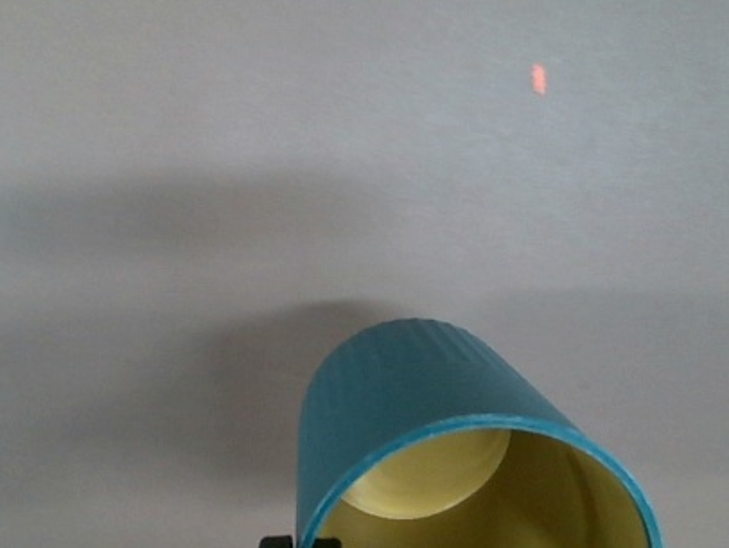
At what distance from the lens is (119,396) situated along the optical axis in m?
0.300

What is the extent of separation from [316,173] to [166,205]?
0.064m

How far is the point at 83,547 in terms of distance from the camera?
1.016ft

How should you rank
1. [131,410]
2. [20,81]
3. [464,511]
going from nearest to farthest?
[464,511] → [20,81] → [131,410]

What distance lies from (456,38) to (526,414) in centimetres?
18.7

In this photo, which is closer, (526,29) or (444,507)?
(444,507)

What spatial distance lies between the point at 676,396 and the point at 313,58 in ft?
0.695

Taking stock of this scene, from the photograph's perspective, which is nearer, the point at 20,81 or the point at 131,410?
the point at 20,81

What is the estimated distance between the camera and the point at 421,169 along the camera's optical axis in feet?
0.948

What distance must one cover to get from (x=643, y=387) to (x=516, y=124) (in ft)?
0.417

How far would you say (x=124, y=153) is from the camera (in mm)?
285

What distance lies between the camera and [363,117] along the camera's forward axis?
0.286 metres

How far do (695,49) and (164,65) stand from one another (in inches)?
8.34

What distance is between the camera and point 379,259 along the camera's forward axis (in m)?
0.294

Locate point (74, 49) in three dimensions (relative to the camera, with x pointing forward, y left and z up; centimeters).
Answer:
(27.9, 11.6, 8.9)

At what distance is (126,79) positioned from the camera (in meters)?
0.281

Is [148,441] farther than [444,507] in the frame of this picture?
Yes

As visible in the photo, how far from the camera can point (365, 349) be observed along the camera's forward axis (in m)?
0.204

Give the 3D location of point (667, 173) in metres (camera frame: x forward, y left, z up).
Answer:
(0.292, -0.124, 0.041)

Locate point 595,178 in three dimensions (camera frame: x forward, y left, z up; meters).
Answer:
(0.291, -0.095, 0.039)

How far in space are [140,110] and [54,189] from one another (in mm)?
49

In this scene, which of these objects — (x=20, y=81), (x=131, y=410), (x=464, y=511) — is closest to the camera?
(x=464, y=511)

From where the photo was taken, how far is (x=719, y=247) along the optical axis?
29.7cm
